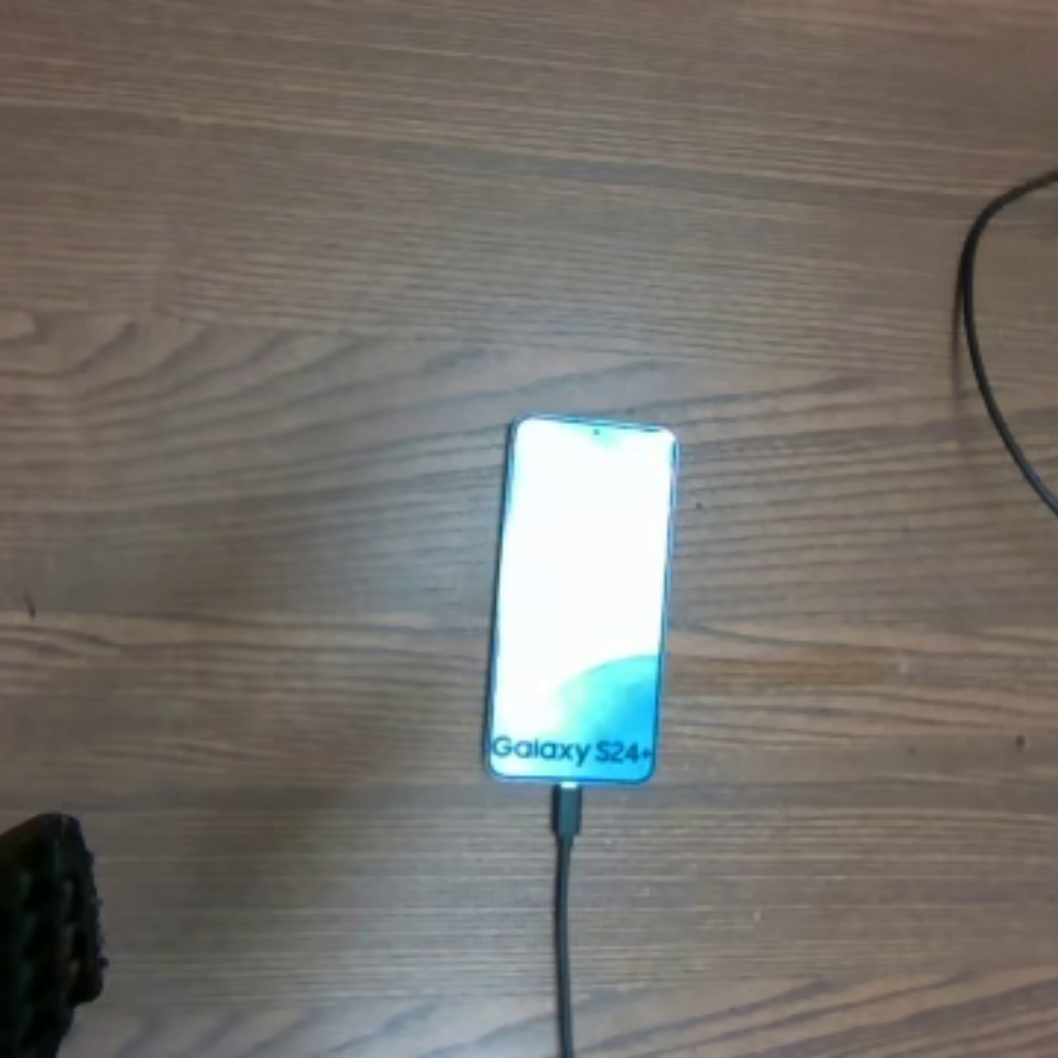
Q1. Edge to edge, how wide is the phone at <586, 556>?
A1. ~7.4cm

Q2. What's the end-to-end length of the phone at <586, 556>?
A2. ~15.6cm

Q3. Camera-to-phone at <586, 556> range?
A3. ~42.0cm

